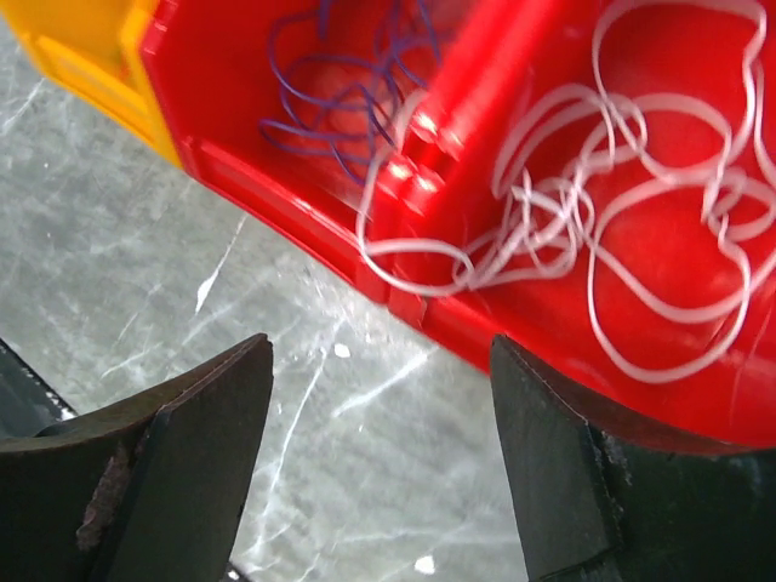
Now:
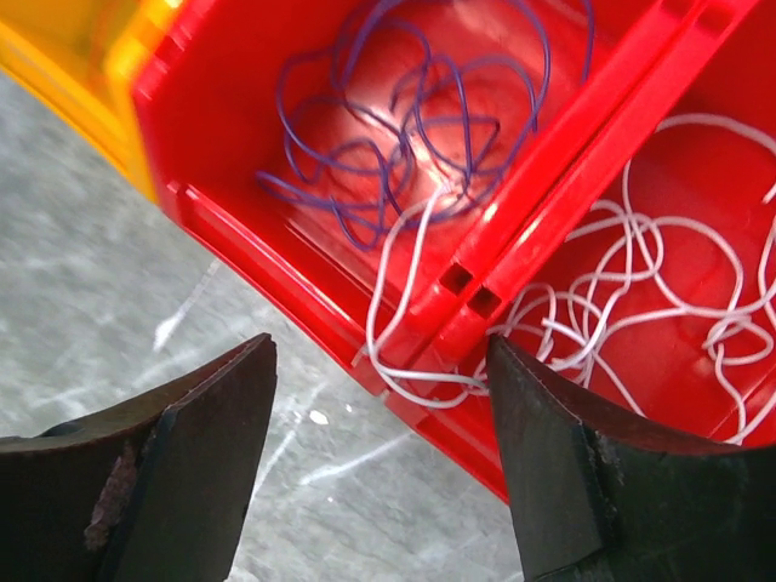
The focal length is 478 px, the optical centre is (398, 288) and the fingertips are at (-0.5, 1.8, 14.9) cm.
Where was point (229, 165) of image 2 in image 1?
[238, 124]
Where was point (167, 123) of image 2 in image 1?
[173, 77]
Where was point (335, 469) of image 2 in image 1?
[362, 398]
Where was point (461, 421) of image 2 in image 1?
[461, 311]
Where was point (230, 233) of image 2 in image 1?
[243, 179]
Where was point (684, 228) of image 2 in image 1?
[665, 104]
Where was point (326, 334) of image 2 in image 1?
[330, 253]
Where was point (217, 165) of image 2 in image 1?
[226, 124]
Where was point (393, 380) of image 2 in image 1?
[384, 270]
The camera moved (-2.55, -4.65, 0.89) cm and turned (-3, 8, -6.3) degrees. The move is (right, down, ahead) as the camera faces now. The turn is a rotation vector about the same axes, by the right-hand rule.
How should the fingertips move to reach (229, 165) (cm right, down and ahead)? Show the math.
Same point in image 1: (238, 124)
Lens distortion: small
Corrected for the turn = (238, 124) rotated by (3, -8, 6.3) degrees = (178, 63)
Parallax in y = 63 - 165 = -102 px
Pixels from centre = 63 - 288 = -225 px
Depth = (focal length · move down - pixels from centre · move ahead) / parallax = (478 · (-4.65) - (-225) · 0.89) / (-102) = (-2222.7 - (-200.25)) / (-102) = -2022.45 / (-102) = 19.8 cm
Right of the camera = (x - centre x) · depth / focal length = (229 - 398) · 19.8 / 478 = -7.0 cm
Down from the camera = (y - centre y) · depth / focal length = (165 - 288) · 19.8 / 478 = -5.1 cm
Offset = (right, down, depth) - fingertips = (-7.0, -5.1, 19.8) - (-0.5, 1.8, 14.9) = (-6.5, -6.9, 4.9) cm
Between the fingers? no
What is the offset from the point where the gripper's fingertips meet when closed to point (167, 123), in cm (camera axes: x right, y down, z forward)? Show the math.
Same point in image 1: (173, 77)
Lens distortion: small
Corrected for the turn = (173, 77) rotated by (3, -8, 6.3) degrees = (107, -2)
Parallax in y = -2 - 123 = -125 px
Pixels from centre = -2 - 288 = -290 px
Depth = (focal length · move down - pixels from centre · move ahead) / parallax = (478 · (-4.65) - (-290) · 0.89) / (-125) = (-2222.7 - (-258.1)) / (-125) = -1964.6 / (-125) = 15.7 cm
Right of the camera = (x - centre x) · depth / focal length = (167 - 398) · 15.7 / 478 = -7.6 cm
Down from the camera = (y - centre y) · depth / focal length = (123 - 288) · 15.7 / 478 = -5.4 cm
Offset = (right, down, depth) - fingertips = (-7.6, -5.4, 15.7) - (-0.5, 1.8, 14.9) = (-7.1, -7.2, 0.8) cm
Between the fingers? no
